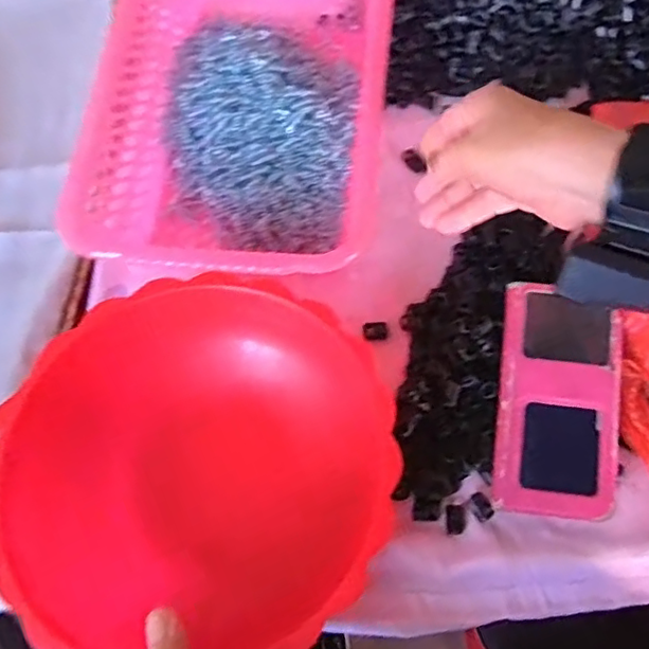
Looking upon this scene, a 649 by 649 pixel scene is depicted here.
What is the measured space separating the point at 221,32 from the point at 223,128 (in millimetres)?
113

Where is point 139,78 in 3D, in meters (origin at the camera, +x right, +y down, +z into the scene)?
(-0.147, -0.201, 0.539)

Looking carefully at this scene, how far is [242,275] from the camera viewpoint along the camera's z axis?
1.434 ft

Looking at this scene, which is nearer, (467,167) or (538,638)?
(467,167)

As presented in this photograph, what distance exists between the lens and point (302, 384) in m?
0.44

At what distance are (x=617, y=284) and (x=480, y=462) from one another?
0.583ft

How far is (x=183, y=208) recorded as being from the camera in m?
0.54

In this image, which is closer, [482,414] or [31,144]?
[482,414]

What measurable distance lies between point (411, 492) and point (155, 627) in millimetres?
178

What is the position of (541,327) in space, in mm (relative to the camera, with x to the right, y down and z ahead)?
(204, 3, 549)

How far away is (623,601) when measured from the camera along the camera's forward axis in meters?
0.41

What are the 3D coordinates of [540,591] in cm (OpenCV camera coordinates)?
(15.2, 18.7, 40.7)

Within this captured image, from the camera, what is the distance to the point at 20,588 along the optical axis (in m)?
0.39

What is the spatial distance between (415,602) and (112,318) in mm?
284

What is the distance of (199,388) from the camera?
0.46 m

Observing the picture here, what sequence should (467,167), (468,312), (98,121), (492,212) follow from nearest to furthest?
(467,167) → (492,212) → (468,312) → (98,121)

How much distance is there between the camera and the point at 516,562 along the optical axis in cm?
40.6

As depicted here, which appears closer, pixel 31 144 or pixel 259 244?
pixel 259 244

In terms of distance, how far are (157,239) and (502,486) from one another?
33.7cm

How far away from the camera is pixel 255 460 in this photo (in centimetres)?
45.8

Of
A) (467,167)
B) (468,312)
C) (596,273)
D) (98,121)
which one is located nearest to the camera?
(596,273)

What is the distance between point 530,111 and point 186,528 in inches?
13.88

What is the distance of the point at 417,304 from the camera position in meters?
0.47
